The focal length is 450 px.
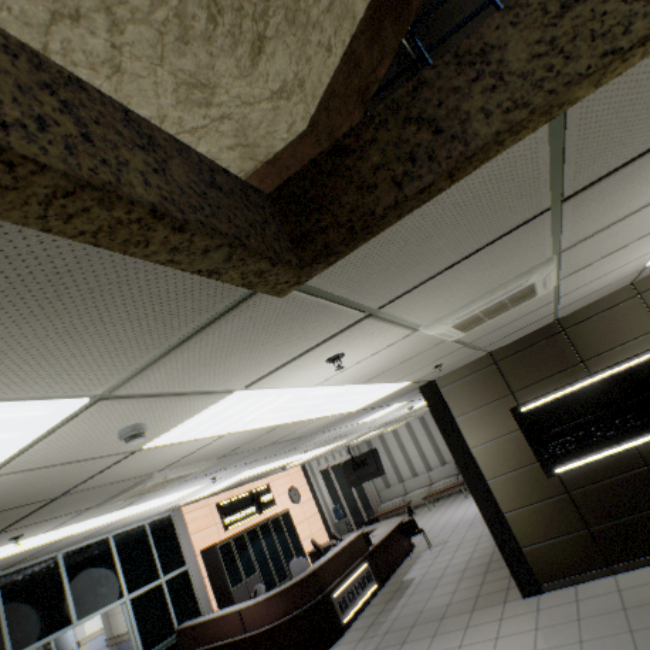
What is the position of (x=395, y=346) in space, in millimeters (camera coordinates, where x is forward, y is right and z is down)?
(3617, 553, 183)

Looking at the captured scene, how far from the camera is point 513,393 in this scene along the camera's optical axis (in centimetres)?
674

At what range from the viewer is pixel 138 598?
8.73 m

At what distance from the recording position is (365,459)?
14.4 m

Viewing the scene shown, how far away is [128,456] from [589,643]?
16.5 ft

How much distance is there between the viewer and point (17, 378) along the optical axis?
148cm

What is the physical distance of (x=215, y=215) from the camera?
1.12 metres

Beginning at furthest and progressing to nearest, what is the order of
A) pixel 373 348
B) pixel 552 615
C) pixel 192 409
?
pixel 552 615 > pixel 373 348 > pixel 192 409

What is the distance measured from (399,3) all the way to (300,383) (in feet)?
8.19

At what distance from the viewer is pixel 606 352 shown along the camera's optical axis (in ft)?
20.6

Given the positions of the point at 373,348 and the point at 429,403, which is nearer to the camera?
the point at 373,348

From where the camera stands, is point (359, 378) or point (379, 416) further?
point (379, 416)

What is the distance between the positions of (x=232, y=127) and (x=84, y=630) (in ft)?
56.5

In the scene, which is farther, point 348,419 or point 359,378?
point 348,419

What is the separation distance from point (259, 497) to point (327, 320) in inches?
472

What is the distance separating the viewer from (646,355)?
19.8 feet

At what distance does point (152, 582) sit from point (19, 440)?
8.88 m

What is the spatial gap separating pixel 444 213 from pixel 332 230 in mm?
544

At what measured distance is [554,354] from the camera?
6562 mm

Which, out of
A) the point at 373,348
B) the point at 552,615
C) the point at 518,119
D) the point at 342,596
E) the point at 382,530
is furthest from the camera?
the point at 382,530

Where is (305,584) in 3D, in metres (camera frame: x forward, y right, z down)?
(7.85, -0.34, 4.59)

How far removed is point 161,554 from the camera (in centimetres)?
963

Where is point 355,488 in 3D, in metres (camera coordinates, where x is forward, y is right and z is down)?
(18.72, 1.25, 6.86)
